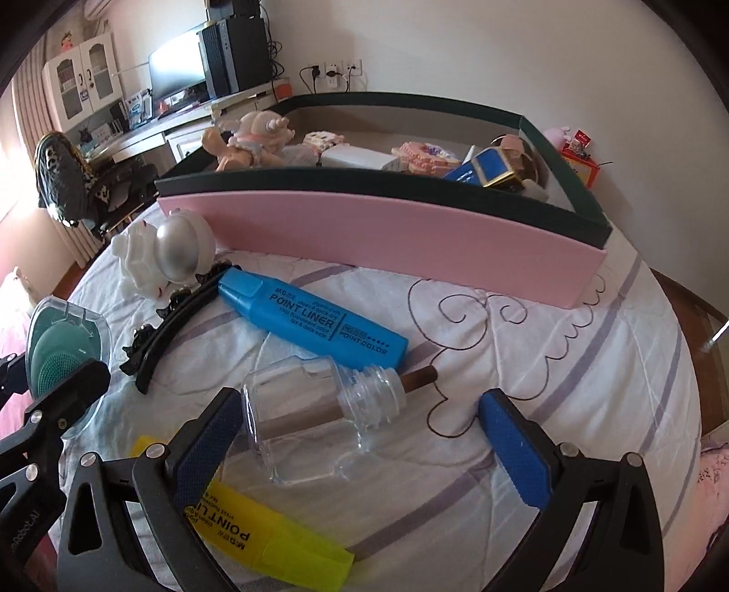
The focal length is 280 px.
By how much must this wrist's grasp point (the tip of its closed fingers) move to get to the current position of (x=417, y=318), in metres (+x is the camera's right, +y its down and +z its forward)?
(0.027, -0.033, 0.005)

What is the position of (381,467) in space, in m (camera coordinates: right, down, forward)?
(0.008, 0.059, 0.094)

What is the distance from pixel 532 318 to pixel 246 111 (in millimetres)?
1207

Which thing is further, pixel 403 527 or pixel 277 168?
pixel 277 168

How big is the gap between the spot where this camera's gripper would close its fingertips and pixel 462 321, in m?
0.06

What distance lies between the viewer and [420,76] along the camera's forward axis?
856 mm

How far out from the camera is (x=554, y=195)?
153 millimetres

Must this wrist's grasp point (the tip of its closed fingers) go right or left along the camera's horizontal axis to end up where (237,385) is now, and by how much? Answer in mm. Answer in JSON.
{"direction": "left", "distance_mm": 57}

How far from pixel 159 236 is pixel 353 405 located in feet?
0.49

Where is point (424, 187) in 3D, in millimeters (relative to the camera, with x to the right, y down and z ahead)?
(28, -53, 110)

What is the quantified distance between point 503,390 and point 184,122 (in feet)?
3.99

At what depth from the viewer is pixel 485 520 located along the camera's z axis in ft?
0.25

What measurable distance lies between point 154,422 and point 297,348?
0.08 m

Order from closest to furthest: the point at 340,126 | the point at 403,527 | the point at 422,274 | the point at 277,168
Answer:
the point at 403,527 < the point at 277,168 < the point at 422,274 < the point at 340,126

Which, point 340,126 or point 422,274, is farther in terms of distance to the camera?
point 340,126

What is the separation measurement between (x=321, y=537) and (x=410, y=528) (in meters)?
0.03

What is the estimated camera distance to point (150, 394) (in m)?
0.11

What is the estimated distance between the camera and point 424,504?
8.4 centimetres

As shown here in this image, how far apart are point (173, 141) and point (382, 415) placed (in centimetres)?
126.5

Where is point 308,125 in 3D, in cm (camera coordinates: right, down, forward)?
(-6.4, -23.8, 29.7)

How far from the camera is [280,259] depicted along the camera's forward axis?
16.5 cm

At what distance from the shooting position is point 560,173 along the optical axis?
5.62 inches

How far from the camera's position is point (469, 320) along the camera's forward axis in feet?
0.43

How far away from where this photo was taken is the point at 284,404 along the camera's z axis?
0.330 ft

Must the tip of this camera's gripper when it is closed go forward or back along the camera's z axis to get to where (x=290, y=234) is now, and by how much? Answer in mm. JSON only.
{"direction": "forward", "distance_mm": 22}

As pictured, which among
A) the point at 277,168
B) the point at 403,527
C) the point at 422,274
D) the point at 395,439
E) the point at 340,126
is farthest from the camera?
the point at 340,126

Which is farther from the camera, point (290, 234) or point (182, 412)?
point (290, 234)
